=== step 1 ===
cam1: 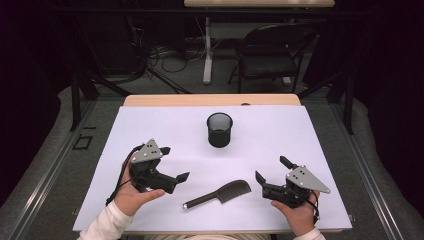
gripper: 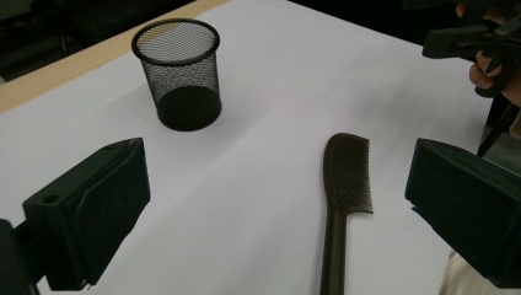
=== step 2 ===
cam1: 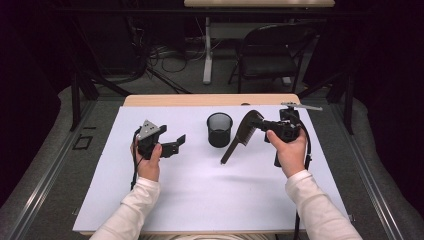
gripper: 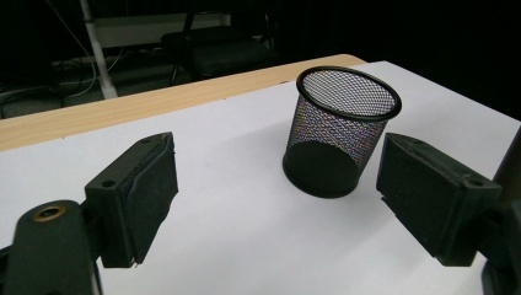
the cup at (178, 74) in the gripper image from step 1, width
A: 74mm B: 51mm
A

